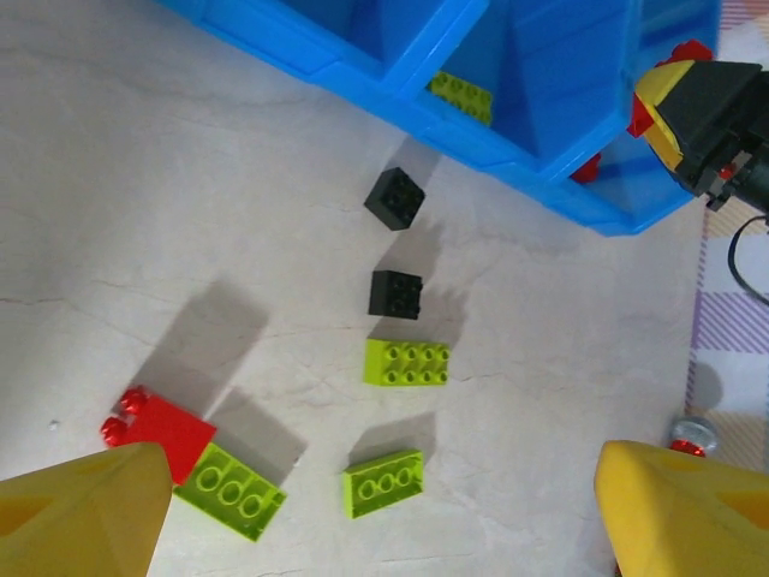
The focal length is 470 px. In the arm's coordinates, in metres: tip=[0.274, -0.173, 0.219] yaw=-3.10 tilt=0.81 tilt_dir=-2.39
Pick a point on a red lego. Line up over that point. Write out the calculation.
Red lego: at (148, 417)
Spot straight below the gripper: (145, 371)
Error right in the image ≈ -0.005 m
Error up in the image ≈ -0.019 m
Image right, in the arm's axes = (cos(yaw), sin(yaw)) = (cos(-3.10), sin(-3.10)) = (-0.999, -0.042)
Image up, in the arm's axes = (-sin(yaw), cos(yaw)) = (0.042, -0.999)
Move = error right × image right + error up × image up = -0.005 × (-0.999, -0.042) + (-0.019) × (0.042, -0.999) = (0.004, 0.019) m
Goal = tip + move = (0.274, -0.173) + (0.004, 0.019) = (0.278, -0.154) m
Length of the move = √(0.004² + 0.019²) = 0.019 m
Already lined up (within 0.02 m)? 0.019 < 0.02, so yes
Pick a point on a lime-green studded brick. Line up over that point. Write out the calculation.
Lime-green studded brick: at (222, 487)
Spot straight below the gripper: (145, 371)
Error right in the image ≈ 0.037 m
Error up in the image ≈ -0.067 m
Image right, in the arm's axes = (cos(yaw), sin(yaw)) = (cos(-3.10), sin(-3.10)) = (-0.999, -0.042)
Image up, in the arm's axes = (-sin(yaw), cos(yaw)) = (0.042, -0.999)
Move = error right × image right + error up × image up = 0.037 × (-0.999, -0.042) + (-0.067) × (0.042, -0.999) = (-0.040, 0.065) m
Goal = tip + move = (0.274, -0.173) + (-0.040, 0.065) = (0.234, -0.108) m
Length of the move = √((-0.040)² + 0.065²) = 0.076 m
Already lined up (within 0.02 m)? 0.076 ≥ 0.02, so no
